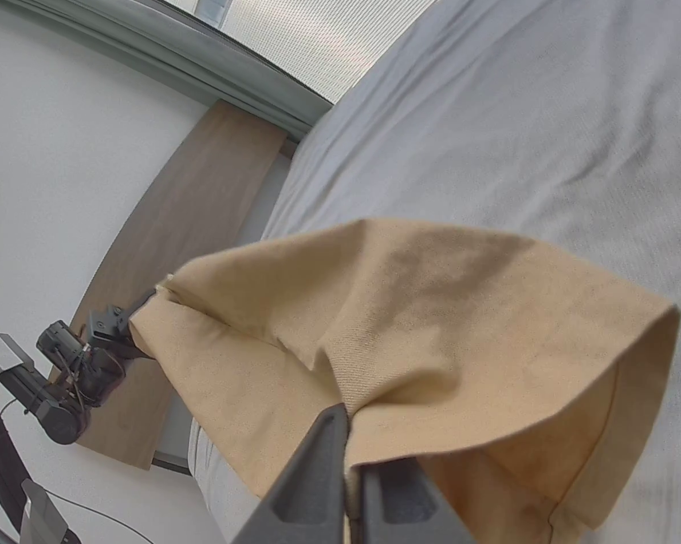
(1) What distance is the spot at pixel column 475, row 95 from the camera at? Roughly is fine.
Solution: 33 cm.
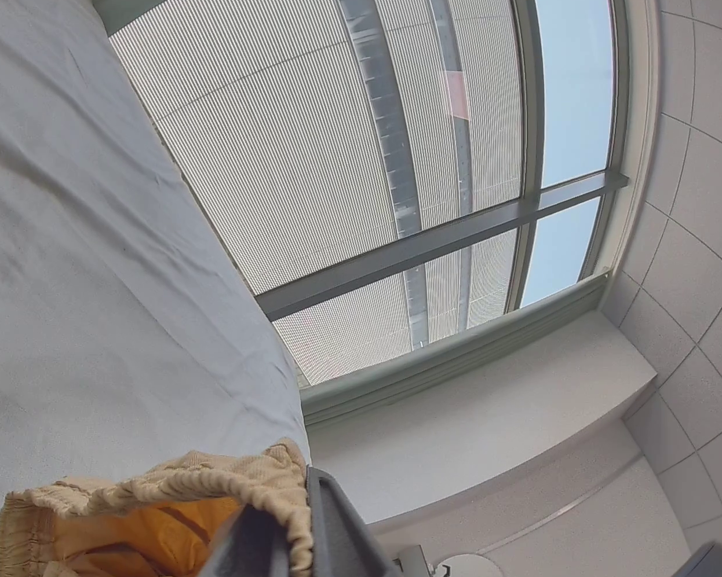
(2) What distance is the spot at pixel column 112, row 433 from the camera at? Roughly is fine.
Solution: 27 cm.
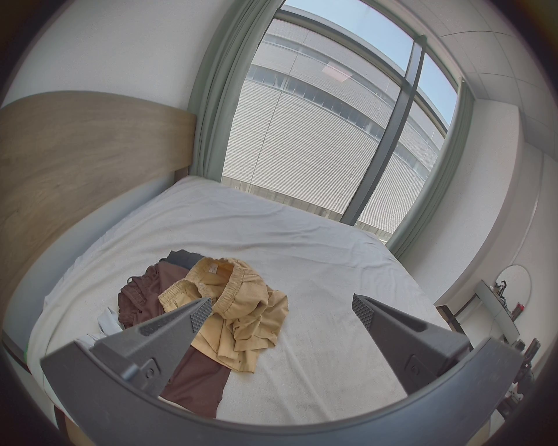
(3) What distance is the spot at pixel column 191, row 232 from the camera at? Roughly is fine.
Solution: 57 cm.
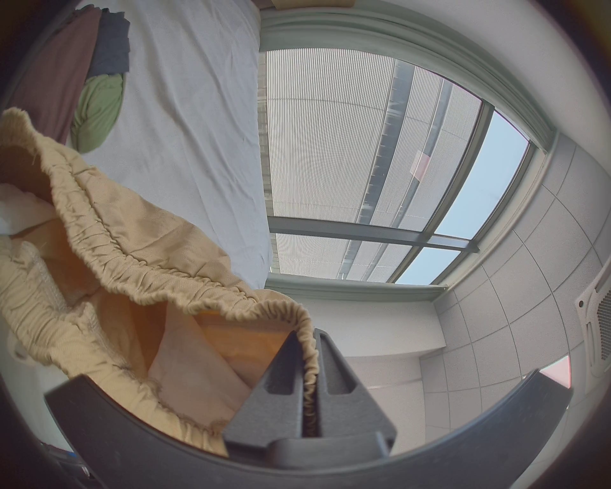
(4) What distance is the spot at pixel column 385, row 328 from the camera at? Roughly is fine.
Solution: 202 cm.
